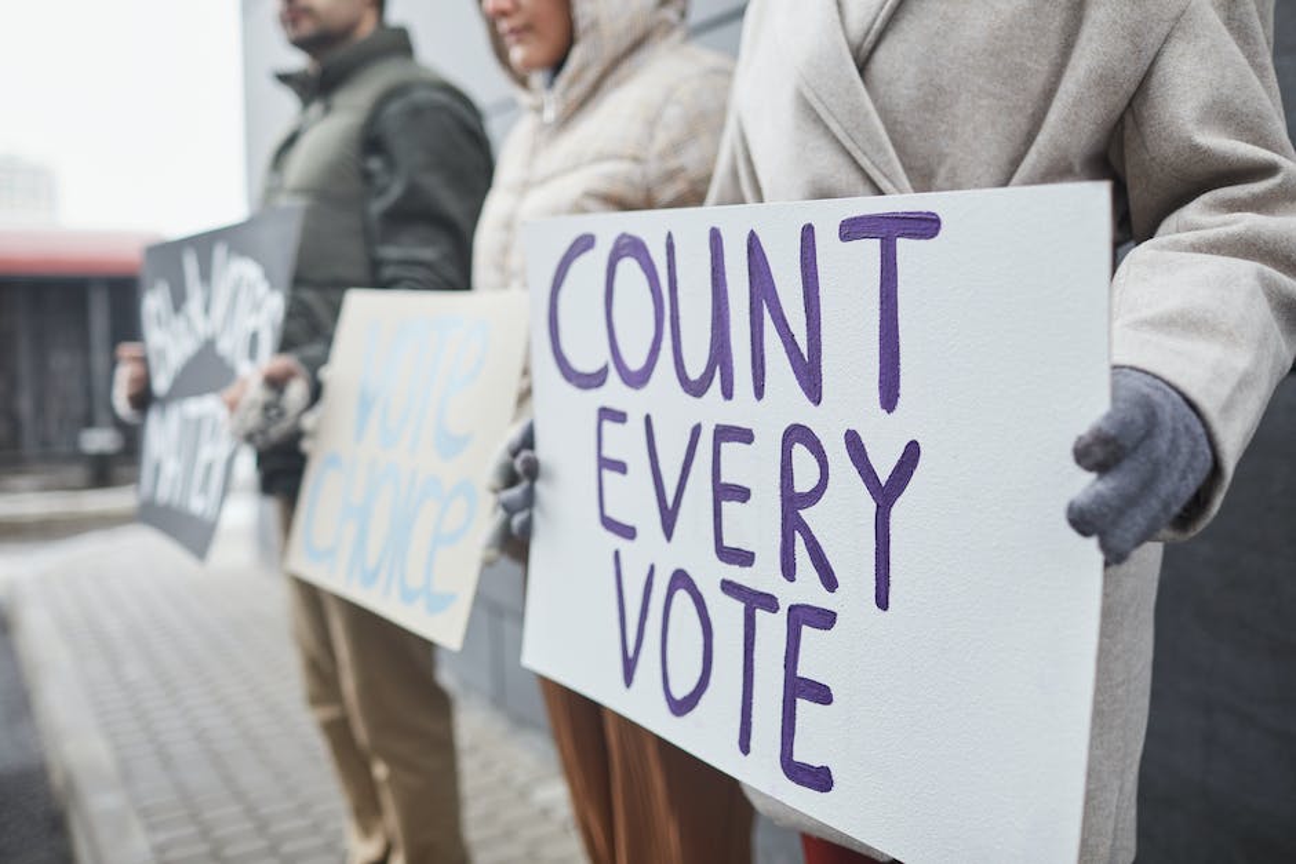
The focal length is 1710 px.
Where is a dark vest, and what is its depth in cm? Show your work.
Location: (339, 161)
Edge pixels: (304, 288), (375, 32)
Apparent size = sqrt((375 - 304)^2 + (288 - 32)^2) = 266 px
Actual size: about 36.1 cm
Distance = focal length * actual size / apparent size = 1710 * 36.1 / 266 = 232.1 cm
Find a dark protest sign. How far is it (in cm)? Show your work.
Location: (203, 357)
Edge pixels: (167, 531), (241, 222)
Apparent size = sqrt((241 - 167)^2 + (531 - 222)^2) = 318 px
Actual size: about 43.8 cm
Distance = focal length * actual size / apparent size = 1710 * 43.8 / 318 = 235.5 cm
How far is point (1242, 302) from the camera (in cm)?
139.2
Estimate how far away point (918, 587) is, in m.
1.42
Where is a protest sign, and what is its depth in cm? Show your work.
Location: (408, 454)
Edge pixels: (378, 613), (441, 294)
Apparent size = sqrt((441 - 378)^2 + (613 - 294)^2) = 325 px
Actual size: about 37.6 cm
Distance = focal length * actual size / apparent size = 1710 * 37.6 / 325 = 197.8 cm
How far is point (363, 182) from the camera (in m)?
2.33
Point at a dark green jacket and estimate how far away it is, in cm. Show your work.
Location: (374, 193)
Edge pixels: (287, 495), (407, 36)
Apparent size = sqrt((407 - 287)^2 + (495 - 36)^2) = 474 px
Actual size: about 63.9 cm
Distance = focal length * actual size / apparent size = 1710 * 63.9 / 474 = 230.5 cm
